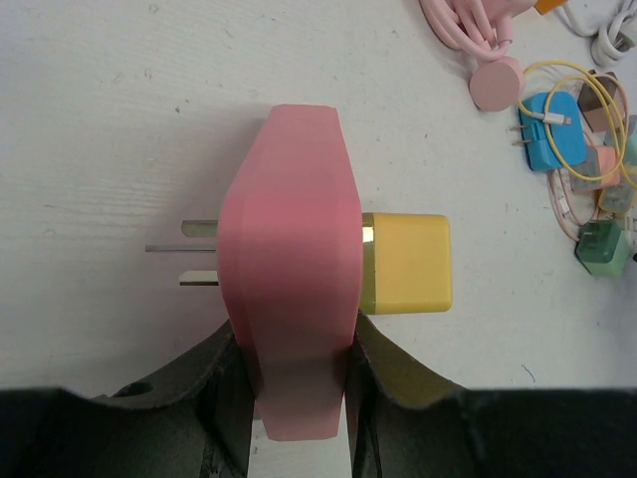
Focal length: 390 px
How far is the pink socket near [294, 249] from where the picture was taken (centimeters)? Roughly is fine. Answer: 8
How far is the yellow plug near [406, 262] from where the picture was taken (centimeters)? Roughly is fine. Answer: 15
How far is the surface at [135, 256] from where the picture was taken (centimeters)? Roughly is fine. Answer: 16
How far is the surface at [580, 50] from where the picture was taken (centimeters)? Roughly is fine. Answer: 41
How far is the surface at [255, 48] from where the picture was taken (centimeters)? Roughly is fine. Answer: 20
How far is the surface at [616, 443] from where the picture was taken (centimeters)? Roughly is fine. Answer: 3
